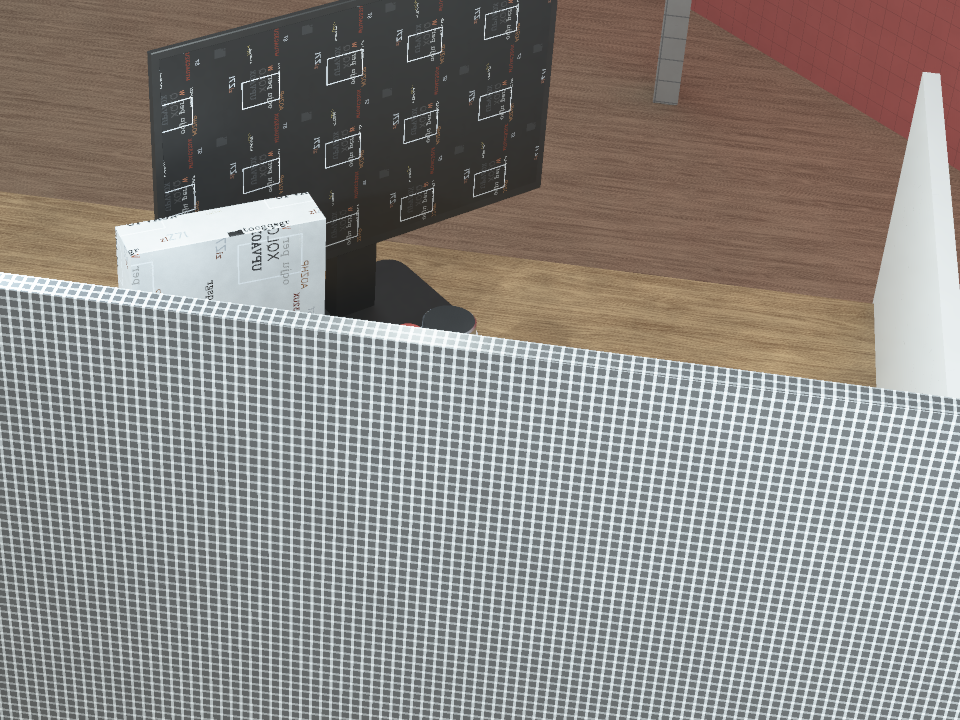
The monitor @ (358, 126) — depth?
Around 2.25m.
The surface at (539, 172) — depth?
Around 2.47m.
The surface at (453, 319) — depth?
Around 2.24m.
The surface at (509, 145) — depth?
Around 2.41m.
